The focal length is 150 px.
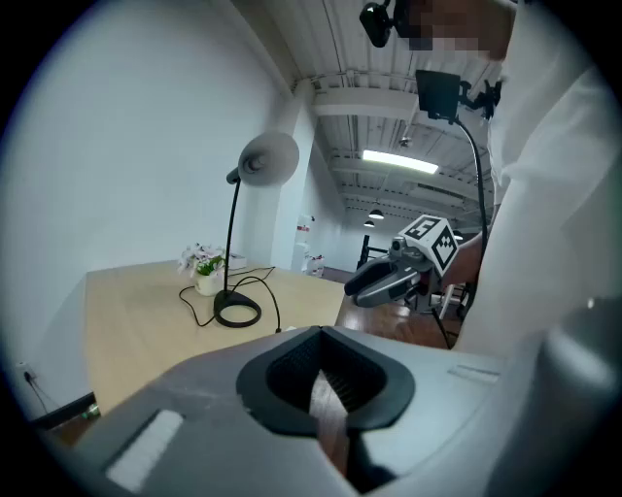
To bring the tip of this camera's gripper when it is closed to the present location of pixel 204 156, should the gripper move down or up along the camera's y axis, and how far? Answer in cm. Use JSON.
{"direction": "up", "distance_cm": 68.6}

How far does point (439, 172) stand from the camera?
7.484 ft

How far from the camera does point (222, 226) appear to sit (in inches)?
41.56

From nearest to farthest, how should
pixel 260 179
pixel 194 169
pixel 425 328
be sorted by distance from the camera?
pixel 260 179 < pixel 194 169 < pixel 425 328

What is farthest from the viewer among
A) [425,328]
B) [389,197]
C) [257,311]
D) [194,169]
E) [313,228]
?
[389,197]

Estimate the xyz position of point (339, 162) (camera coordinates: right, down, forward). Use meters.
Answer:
(0.599, -1.965, 2.953)

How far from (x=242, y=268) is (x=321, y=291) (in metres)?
0.51

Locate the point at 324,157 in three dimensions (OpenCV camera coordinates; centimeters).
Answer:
(22.2, -180.8, 256.5)

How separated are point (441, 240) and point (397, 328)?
78.22 inches

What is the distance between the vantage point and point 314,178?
261.9cm

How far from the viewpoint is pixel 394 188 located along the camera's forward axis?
355.0 centimetres

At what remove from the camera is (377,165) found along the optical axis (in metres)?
2.72

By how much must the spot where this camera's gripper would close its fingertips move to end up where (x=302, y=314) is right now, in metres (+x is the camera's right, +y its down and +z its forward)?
(-0.042, 0.169, 0.374)

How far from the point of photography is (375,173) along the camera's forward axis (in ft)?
9.05

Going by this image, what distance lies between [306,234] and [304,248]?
0.810 feet

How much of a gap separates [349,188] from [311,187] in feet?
6.07

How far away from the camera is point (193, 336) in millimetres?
270

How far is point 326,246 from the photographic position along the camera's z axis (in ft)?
13.58

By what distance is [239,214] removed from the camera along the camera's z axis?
1207 mm

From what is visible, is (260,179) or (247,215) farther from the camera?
(247,215)

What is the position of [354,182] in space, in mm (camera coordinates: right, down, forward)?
(1174, -1951, 3853)

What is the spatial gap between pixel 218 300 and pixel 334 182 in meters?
3.89

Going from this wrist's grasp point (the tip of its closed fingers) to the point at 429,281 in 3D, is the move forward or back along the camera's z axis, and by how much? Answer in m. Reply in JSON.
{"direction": "forward", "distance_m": 0.081}

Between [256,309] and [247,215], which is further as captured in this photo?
[247,215]

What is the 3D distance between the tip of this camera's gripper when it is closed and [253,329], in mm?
345

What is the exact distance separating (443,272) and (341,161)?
344.3 cm

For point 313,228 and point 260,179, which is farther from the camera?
point 313,228
